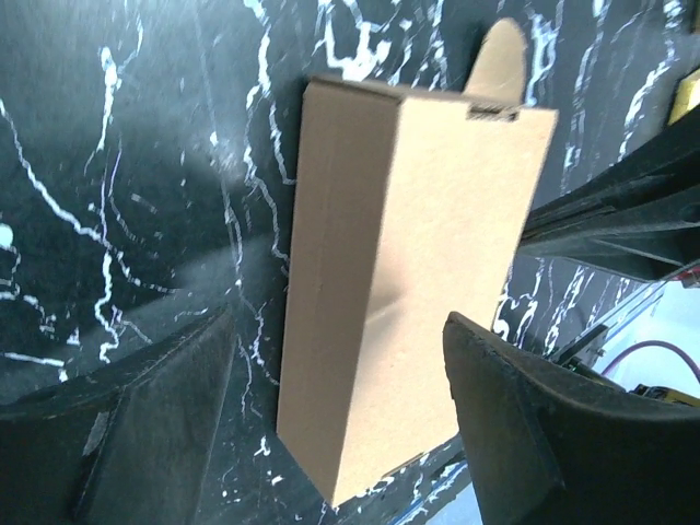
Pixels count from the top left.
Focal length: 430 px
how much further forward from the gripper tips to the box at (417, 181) approximately 29 mm
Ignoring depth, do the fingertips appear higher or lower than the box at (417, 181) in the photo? lower
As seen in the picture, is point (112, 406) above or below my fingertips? below
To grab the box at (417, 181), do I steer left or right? right
